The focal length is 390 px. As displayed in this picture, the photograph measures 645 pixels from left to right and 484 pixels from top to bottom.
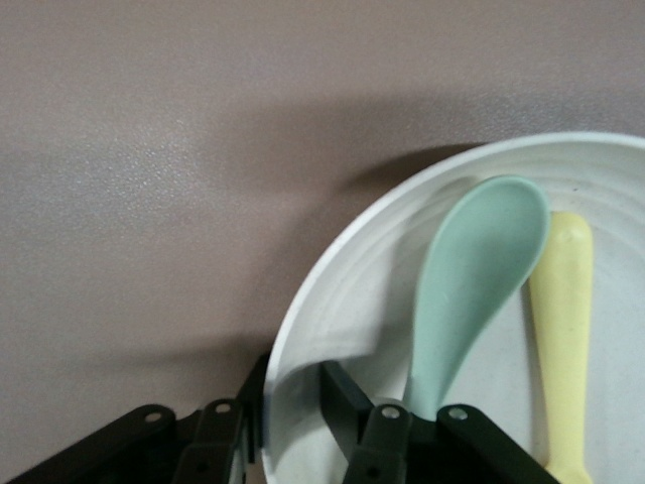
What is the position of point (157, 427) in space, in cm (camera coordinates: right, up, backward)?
(-4.7, -5.1, -10.9)

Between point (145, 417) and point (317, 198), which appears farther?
point (317, 198)

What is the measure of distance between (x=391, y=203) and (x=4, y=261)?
0.140 meters

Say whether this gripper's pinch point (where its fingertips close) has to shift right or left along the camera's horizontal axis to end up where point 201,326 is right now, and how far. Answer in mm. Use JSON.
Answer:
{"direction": "left", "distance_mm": 37}

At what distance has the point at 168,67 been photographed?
13.2 centimetres

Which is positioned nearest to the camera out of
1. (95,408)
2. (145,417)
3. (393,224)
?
(145,417)

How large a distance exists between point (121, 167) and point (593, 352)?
0.189 m

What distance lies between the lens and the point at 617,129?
143 mm

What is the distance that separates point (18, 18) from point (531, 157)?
0.171m

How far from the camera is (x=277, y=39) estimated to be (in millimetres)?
132

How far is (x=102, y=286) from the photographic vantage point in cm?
14.4

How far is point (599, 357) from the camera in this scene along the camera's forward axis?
0.150m

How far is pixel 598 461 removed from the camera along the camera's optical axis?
0.159m

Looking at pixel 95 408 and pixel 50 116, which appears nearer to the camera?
pixel 50 116

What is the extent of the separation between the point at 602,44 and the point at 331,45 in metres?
0.096

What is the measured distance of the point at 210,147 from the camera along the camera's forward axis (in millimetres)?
137

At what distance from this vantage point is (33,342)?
147 mm

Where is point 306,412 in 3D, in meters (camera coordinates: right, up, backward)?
(-0.007, -0.060, -0.140)

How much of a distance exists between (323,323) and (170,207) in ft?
0.225

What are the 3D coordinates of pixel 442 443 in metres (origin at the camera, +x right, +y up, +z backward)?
(0.031, -0.052, -0.102)

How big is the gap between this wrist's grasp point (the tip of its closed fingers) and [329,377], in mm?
35

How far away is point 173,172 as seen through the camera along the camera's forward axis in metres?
0.138

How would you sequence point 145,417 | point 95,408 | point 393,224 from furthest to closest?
1. point 95,408
2. point 393,224
3. point 145,417

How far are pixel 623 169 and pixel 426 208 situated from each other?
6.3 cm

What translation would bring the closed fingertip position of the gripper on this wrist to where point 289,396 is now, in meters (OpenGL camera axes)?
(-0.002, 0.011, 0.031)
